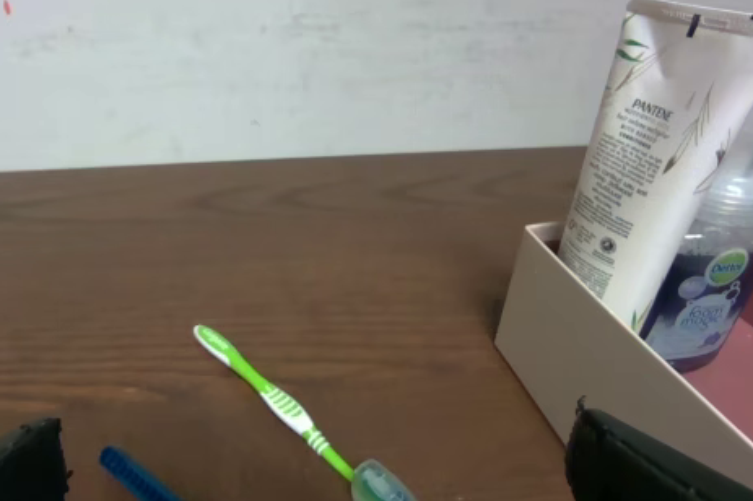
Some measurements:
With x growing to the right, is centre_x minus the white tube's x greater than zero?
A: yes
B: no
B
Moving sideways, through which edge could the white tube leave the frame after the shorter trip: right or left?
A: right
B: left
A
